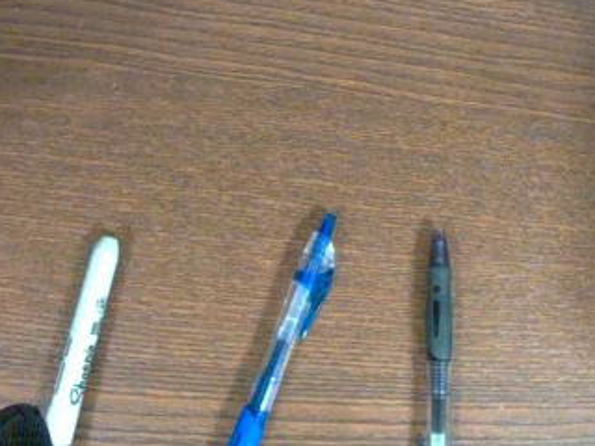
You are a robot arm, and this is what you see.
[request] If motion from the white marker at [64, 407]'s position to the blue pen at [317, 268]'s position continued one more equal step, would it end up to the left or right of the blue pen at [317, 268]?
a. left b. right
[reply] b
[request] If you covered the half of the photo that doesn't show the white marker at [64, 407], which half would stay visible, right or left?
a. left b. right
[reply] a
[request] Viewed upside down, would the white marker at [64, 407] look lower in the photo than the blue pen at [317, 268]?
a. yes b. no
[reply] b
